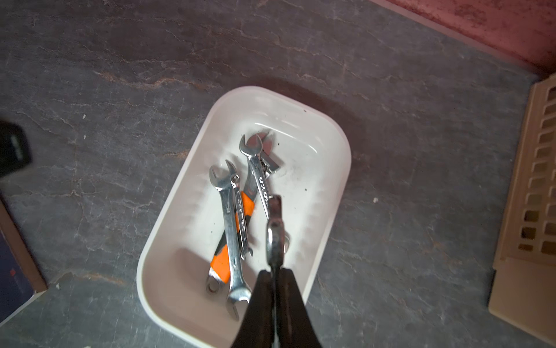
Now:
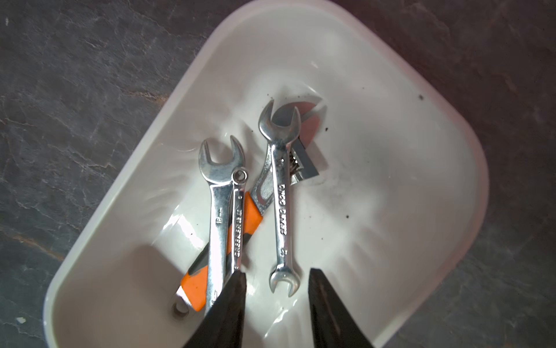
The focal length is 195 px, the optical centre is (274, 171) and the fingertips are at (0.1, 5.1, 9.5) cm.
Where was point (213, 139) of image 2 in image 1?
[215, 166]
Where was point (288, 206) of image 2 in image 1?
[268, 190]
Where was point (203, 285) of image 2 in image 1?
[226, 259]
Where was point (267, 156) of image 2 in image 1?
[249, 167]
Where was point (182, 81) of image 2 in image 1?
[196, 139]
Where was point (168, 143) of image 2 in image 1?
[191, 175]
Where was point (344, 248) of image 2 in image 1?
[309, 209]
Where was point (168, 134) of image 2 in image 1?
[191, 169]
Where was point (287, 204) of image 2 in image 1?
[267, 189]
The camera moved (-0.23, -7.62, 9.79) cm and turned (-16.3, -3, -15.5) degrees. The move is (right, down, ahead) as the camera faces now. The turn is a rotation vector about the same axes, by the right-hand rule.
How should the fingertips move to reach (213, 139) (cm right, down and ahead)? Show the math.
In image 1: (215, 166)
Lens distortion: small
Corrected for the turn = (215, 166) rotated by (16.3, 3, 15.5) degrees = (234, 94)
Shift in y = 94 - 139 = -45 px
Pixels from centre = 94 - 171 = -77 px
Depth = (focal length * move down - pixels from centre * move ahead) / shift = (195 * (-7.62) - (-77) * 9.79) / (-45) = (-1485.9 - (-753.83)) / (-45) = -732.07 / (-45) = 16.3 cm
Right of the camera ~ -5.1 cm
Down from the camera ~ -2.5 cm
From the fingertips = (right, down, depth) - fingertips = (-5.1, -2.5, 16.3) - (0.1, 5.1, 9.5) = (-5.2, -7.6, 6.8) cm
Would the fingertips close on that exact spot? no
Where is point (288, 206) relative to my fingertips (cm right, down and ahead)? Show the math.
In image 1: (268, 190)
Lens distortion: small
Corrected for the turn = (268, 190) rotated by (16.3, 3, 15.5) degrees = (281, 134)
Shift in y = 134 - 206 = -72 px
Pixels from centre = 134 - 171 = -37 px
Depth = (focal length * move down - pixels from centre * move ahead) / shift = (195 * (-7.62) - (-37) * 9.79) / (-72) = (-1485.9 - (-362.23)) / (-72) = -1123.67 / (-72) = 15.6 cm
Right of the camera ~ 1.2 cm
Down from the camera ~ 2.6 cm
From the fingertips = (right, down, depth) - fingertips = (1.2, 2.6, 15.6) - (0.1, 5.1, 9.5) = (1.1, -2.5, 6.1) cm
Would the fingertips close on that exact spot? no
